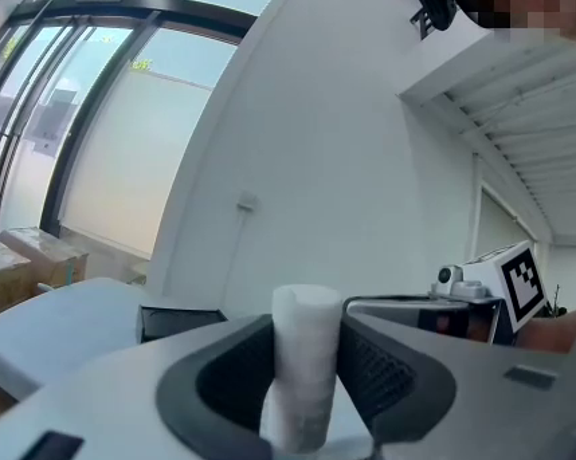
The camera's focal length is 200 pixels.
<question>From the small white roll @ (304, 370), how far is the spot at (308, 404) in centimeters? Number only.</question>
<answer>2</answer>
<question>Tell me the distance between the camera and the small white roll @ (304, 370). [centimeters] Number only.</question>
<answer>9</answer>
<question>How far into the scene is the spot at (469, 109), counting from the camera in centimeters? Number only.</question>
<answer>119</answer>
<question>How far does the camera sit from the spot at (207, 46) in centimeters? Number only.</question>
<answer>121</answer>
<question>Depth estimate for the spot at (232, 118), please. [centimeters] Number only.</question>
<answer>96</answer>
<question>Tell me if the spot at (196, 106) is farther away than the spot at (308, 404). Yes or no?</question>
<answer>Yes</answer>
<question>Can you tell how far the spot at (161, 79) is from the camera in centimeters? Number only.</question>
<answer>114</answer>
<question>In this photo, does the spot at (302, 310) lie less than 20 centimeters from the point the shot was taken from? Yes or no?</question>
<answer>Yes</answer>
